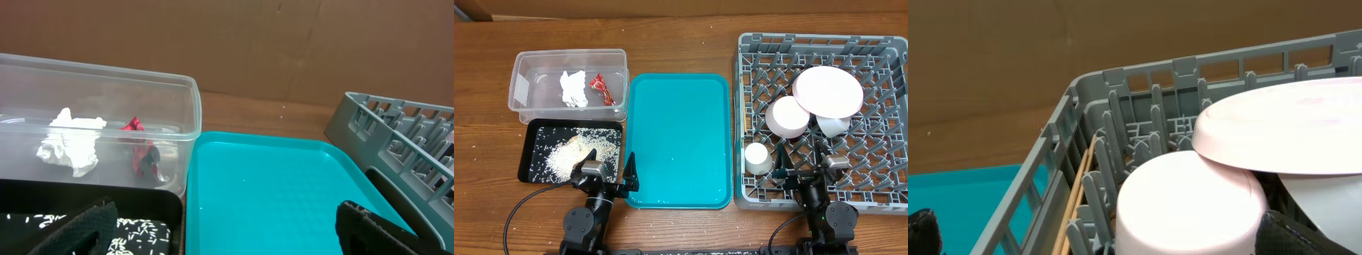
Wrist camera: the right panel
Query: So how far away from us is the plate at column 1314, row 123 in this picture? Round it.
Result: 0.24 meters
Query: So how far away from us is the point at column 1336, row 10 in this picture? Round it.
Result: 0.55 meters
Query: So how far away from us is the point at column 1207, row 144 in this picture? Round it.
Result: 0.26 meters
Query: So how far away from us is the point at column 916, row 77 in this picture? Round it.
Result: 0.63 meters
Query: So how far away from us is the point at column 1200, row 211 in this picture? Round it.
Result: 0.21 meters
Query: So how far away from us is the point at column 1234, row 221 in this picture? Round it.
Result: 0.20 meters
